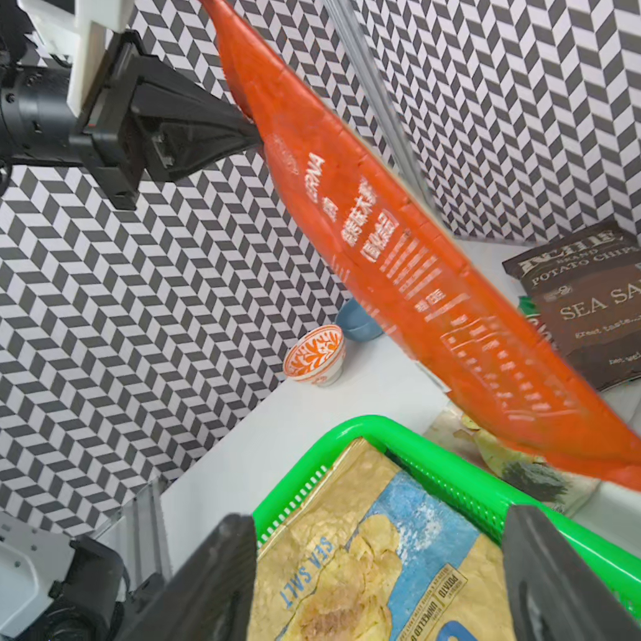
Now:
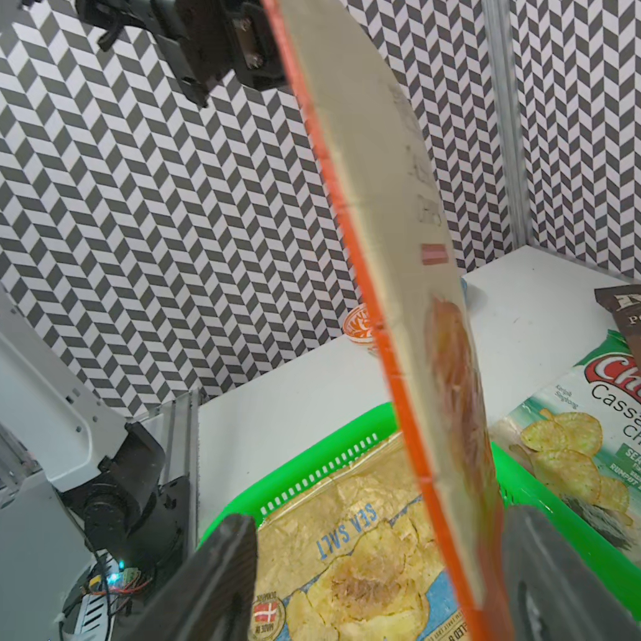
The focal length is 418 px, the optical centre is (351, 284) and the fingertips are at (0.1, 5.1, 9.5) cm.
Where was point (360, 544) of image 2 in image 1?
[322, 579]
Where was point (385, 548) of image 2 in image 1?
[345, 574]
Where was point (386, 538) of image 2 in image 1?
[344, 564]
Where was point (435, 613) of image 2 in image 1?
[397, 620]
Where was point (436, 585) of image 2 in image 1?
[395, 592]
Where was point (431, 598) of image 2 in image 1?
[392, 606]
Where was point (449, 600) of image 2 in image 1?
[407, 601]
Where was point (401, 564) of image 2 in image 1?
[361, 584]
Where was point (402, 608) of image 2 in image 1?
[368, 626]
